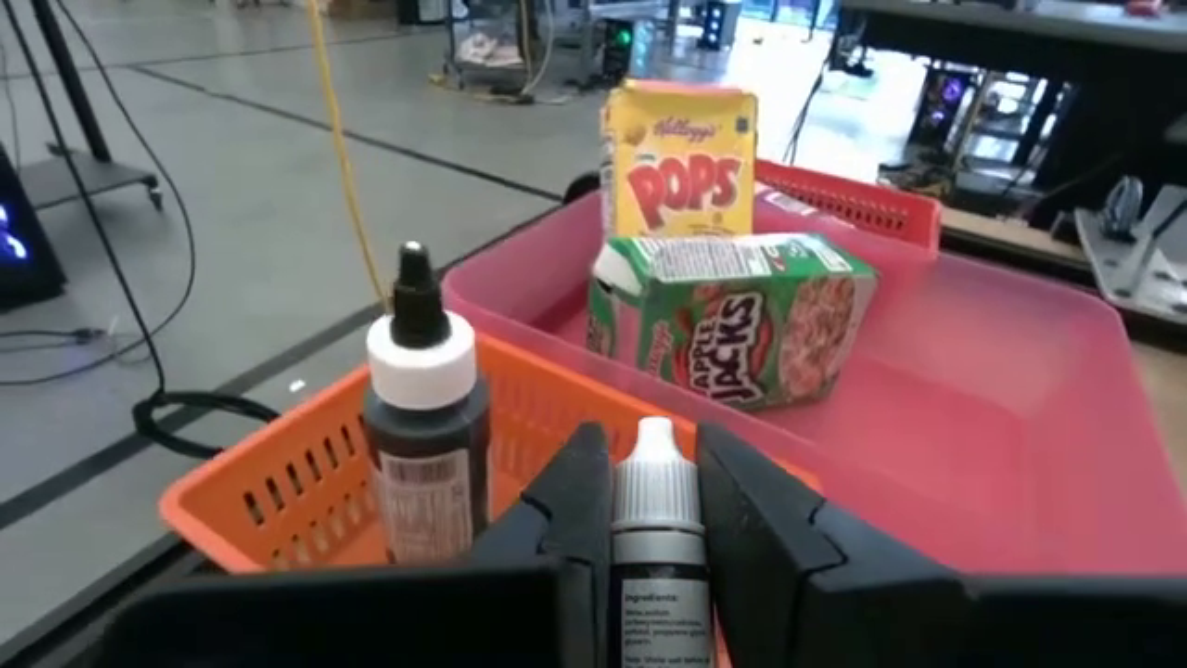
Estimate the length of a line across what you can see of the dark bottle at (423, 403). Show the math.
Actual size ~ 3.3 cm
Edge pixels: (364, 403), (488, 403)
Size in pixels = 488 - 364 = 124 px
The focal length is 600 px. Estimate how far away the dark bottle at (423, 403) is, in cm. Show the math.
Distance from the camera = focal length * actual size / size in pixels = 600 * 3.3 / 124 = 16.0 cm
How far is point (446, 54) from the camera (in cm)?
483.4
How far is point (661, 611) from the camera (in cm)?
8.2
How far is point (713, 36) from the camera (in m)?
4.944
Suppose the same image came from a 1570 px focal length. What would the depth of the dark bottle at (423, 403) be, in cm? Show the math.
Distance from the camera = focal length * actual size / size in pixels = 1570 * 3.3 / 124 = 41.8 cm
